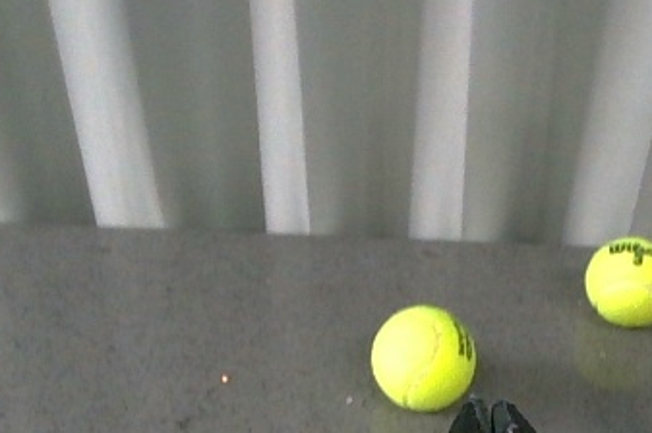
The ball at (420,346) lies at roughly 483 mm from the camera.
The ball at (420,346) has a width of 66 mm.
